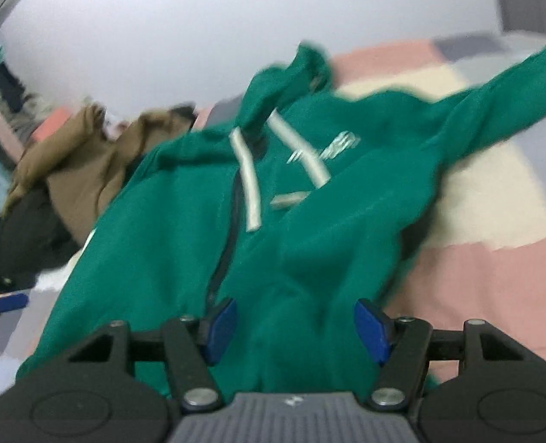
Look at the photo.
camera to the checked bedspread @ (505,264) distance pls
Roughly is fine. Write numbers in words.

Twenty-two centimetres.

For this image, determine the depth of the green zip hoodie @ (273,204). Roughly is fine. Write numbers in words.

Thirty-four centimetres.

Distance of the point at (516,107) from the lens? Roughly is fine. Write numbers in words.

Thirty centimetres.

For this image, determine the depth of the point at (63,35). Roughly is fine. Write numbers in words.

One hundred forty-seven centimetres.

